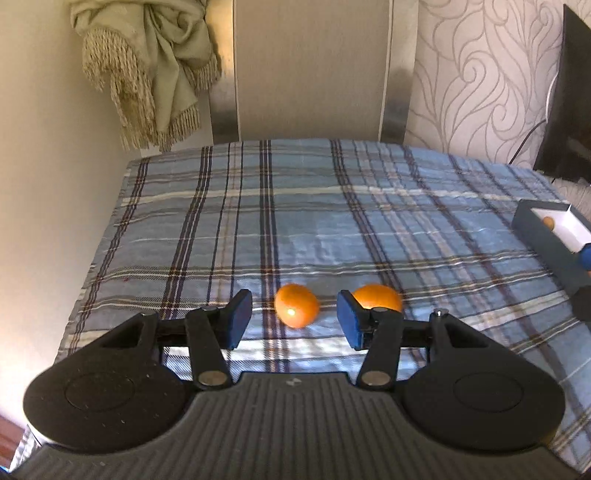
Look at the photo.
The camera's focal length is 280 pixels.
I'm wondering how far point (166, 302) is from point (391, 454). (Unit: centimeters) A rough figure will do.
22 cm
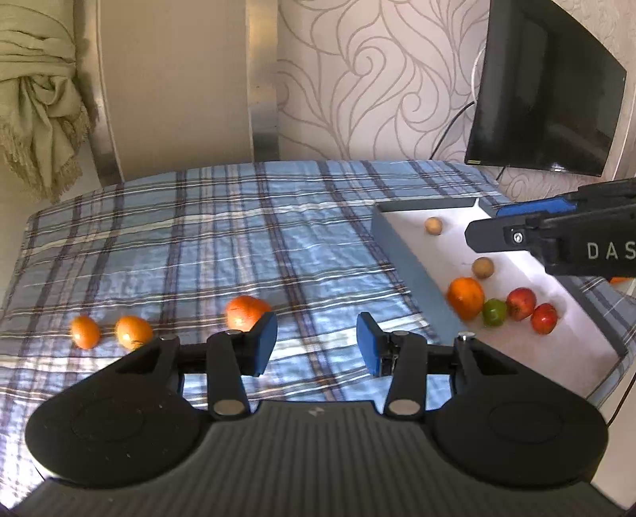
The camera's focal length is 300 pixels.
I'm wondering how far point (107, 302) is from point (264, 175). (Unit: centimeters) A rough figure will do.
30 cm
